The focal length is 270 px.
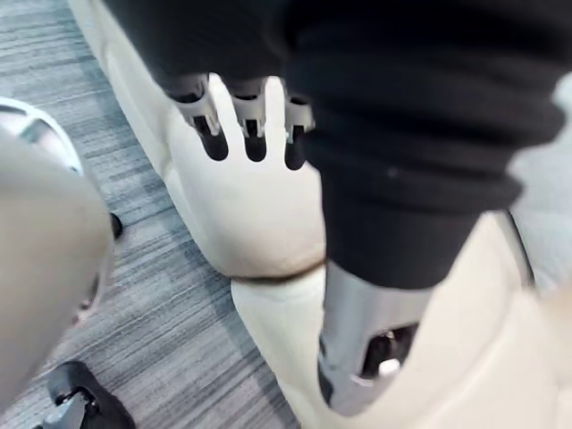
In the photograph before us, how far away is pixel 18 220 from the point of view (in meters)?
0.114

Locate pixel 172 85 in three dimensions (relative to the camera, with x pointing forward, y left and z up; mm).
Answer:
(90, 40, 46)

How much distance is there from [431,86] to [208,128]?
0.130m

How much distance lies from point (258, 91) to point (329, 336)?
0.102 meters

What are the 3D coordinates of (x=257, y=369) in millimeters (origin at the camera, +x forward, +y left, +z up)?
(593, 77, -320)

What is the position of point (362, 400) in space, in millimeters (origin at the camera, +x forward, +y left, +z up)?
(92, -24, -60)

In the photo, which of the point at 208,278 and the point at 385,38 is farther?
the point at 208,278

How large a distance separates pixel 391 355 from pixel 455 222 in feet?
0.133

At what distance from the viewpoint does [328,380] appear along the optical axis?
91 mm

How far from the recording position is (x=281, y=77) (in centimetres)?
6.7

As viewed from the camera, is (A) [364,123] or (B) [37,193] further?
(B) [37,193]

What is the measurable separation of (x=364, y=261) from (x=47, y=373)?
0.646 m

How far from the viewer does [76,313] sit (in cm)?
17.6

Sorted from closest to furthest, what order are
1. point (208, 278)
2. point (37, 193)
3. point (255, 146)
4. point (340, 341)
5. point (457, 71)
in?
point (457, 71) → point (340, 341) → point (37, 193) → point (255, 146) → point (208, 278)

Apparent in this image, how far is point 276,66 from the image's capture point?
0.209ft

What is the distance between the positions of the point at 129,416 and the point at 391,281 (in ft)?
2.107

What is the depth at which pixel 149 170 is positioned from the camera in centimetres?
56.3

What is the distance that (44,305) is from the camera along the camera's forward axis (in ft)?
0.448

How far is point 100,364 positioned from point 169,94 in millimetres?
580

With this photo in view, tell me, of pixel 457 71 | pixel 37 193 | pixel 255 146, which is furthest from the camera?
pixel 255 146

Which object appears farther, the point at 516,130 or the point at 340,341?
the point at 340,341

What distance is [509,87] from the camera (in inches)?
1.60

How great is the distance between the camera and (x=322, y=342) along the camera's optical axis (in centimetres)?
8.5
